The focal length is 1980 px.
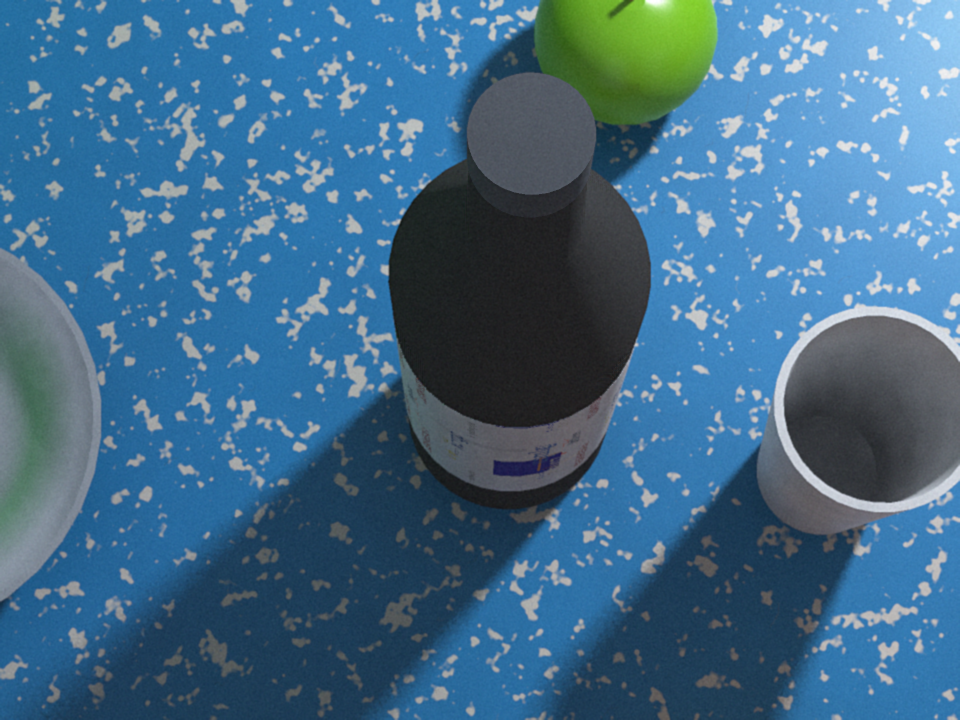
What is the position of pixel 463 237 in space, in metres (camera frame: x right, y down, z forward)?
(-0.004, -0.032, 0.520)

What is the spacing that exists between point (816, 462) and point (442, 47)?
22.0cm

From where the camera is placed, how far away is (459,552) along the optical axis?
737 mm

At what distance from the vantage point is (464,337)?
1.784ft

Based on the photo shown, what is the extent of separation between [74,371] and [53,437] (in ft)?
0.09

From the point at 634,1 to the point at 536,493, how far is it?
0.18 meters

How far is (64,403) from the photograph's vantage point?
734 millimetres

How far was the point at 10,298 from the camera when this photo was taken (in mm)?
741

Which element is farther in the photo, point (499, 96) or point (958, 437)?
point (958, 437)

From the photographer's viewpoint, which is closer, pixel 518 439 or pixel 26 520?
pixel 518 439

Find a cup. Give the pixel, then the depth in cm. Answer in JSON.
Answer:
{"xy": [862, 421], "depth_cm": 73.5}

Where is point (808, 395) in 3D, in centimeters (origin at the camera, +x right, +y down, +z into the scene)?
(11.9, 1.3, 71.6)

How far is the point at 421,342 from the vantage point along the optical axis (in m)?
0.56

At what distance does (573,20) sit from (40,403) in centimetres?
24.5

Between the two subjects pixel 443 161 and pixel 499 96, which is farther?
pixel 443 161

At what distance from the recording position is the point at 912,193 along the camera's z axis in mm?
771

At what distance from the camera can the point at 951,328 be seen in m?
0.76

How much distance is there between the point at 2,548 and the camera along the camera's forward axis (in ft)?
2.38
